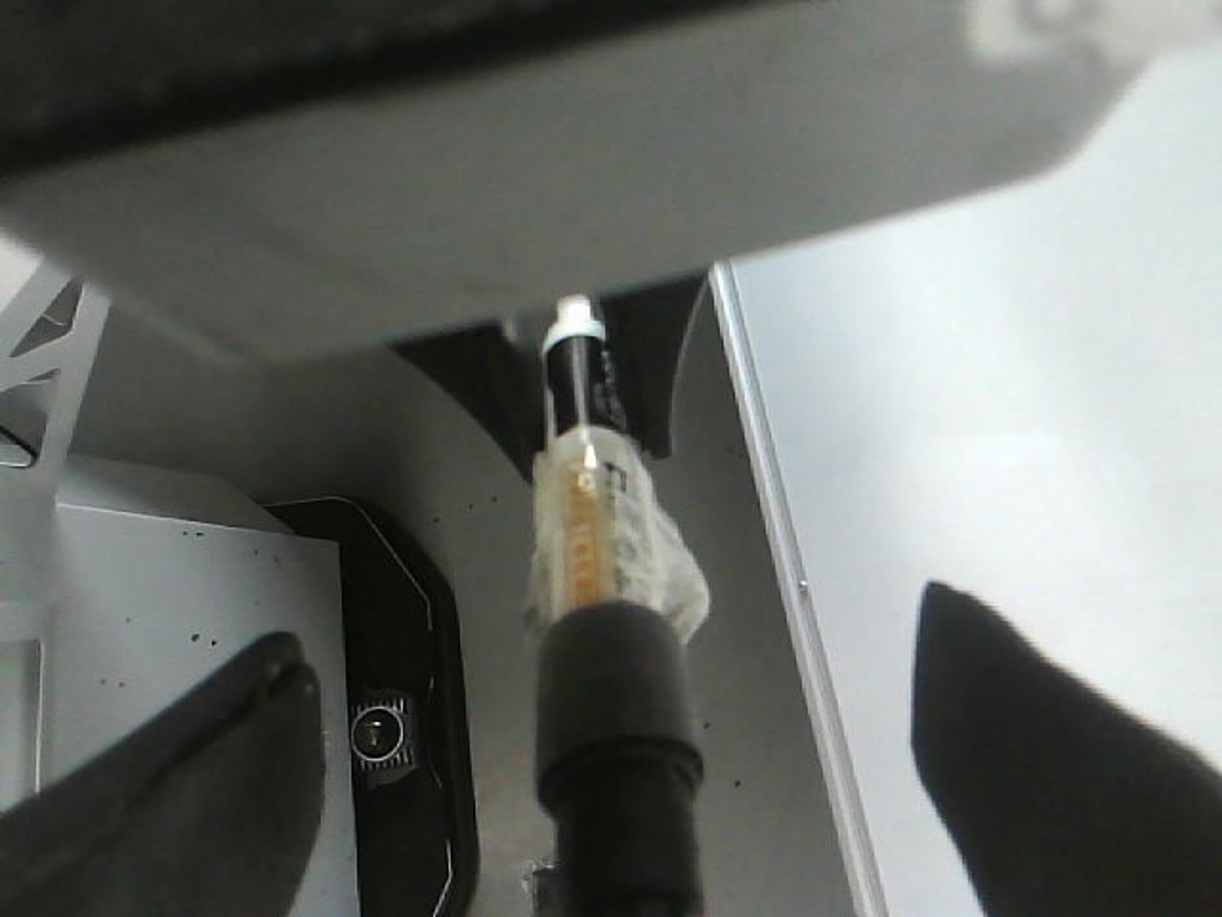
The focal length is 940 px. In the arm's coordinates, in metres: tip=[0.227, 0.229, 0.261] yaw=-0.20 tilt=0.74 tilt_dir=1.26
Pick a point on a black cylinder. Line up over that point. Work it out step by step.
Black cylinder: pixel (615, 734)
Spot straight below the gripper: (629, 694)
Offset right in the image ≈ -0.003 m
Offset up in the image ≈ -0.005 m
Image right, in the arm's axes = (cos(yaw), sin(yaw)) = (cos(-0.20), sin(-0.20)) = (0.980, -0.199)
Image up, in the arm's axes = (-sin(yaw), cos(yaw)) = (0.199, 0.980)
Move = offset right × image right + offset up × image up = -0.003 × (0.980, -0.199) + (-0.005) × (0.199, 0.980) = (-0.004, -0.004) m
Target = tip + move = (0.227, 0.229) + (-0.004, -0.004) = (0.223, 0.225) m
Length of the move = √((-0.004)² + (-0.004)²) = 0.006 m
Lined up to begin with (within 0.02 m)? 0.006 < 0.02, so yes
